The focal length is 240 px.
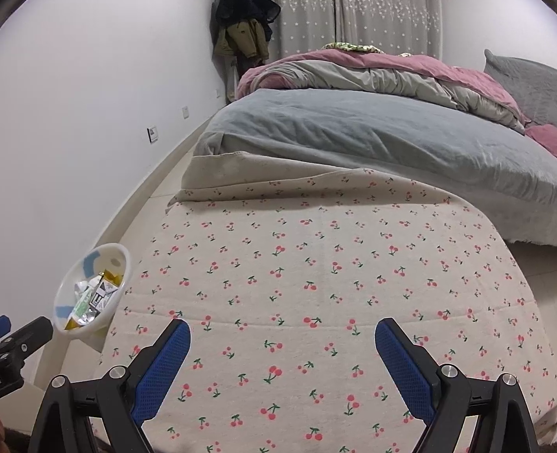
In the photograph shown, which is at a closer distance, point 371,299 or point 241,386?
point 241,386

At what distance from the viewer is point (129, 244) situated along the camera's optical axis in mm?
841

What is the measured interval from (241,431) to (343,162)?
37.7 cm

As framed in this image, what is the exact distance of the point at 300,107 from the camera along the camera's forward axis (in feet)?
1.48

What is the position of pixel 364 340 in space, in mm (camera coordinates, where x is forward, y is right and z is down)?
(203, 83, 107)

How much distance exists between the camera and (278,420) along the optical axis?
0.15 metres

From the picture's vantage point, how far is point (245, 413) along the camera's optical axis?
0.16m

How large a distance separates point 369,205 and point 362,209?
0.02m

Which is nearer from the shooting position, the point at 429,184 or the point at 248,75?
the point at 429,184

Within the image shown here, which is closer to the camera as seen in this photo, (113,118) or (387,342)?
(387,342)

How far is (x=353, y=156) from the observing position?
37.4 centimetres

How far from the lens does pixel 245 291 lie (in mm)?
262

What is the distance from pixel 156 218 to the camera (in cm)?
96.1

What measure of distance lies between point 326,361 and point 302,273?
0.355 feet

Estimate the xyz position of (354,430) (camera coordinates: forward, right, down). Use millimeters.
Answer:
(137, 62, 164)

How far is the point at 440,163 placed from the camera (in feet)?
1.18

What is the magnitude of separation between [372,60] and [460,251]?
1.02 metres

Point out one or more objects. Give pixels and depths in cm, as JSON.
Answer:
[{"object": "cherry-print table", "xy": [321, 277], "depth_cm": 26.8}]
